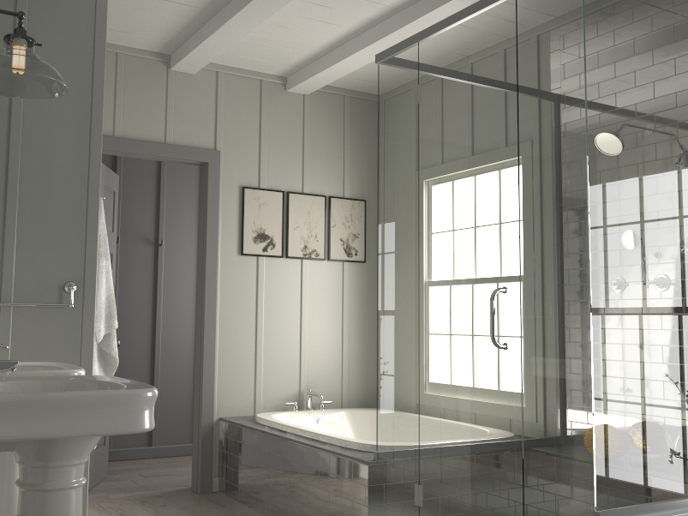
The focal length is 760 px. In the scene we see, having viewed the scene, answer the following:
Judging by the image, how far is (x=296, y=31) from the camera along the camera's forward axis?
4.43m

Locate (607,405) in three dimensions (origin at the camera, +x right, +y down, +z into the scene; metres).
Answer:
(0.85, 0.48, 2.51)

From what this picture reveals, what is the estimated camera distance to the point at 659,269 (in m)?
2.70

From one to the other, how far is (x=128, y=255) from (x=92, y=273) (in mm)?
2510

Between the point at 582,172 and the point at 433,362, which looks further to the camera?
the point at 433,362

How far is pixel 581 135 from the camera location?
8.44ft

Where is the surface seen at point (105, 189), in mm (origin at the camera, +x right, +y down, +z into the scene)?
(-1598, -457, 4997)

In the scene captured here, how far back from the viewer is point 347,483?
355cm

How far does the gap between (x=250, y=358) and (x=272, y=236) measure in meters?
0.83

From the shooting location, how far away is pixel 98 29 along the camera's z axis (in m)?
3.54

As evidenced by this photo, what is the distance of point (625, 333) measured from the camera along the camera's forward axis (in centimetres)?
258

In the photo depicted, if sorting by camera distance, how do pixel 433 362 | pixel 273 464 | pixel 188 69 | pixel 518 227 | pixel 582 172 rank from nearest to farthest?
pixel 582 172 → pixel 518 227 → pixel 433 362 → pixel 273 464 → pixel 188 69

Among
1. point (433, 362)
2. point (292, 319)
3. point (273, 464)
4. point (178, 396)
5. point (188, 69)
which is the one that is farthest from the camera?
point (178, 396)

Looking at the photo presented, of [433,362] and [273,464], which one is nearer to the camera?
[433,362]

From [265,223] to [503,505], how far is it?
2.80 m

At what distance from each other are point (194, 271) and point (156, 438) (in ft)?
4.48

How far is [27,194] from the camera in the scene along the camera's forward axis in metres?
3.33

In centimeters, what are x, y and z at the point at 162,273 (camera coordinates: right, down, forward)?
(-146, 13, 602)

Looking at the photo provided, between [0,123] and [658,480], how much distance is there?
2.99 meters

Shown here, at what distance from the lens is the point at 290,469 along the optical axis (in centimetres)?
402

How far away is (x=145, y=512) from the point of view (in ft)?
13.9

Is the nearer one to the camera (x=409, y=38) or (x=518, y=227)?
(x=518, y=227)

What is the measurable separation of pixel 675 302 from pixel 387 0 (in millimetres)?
2190
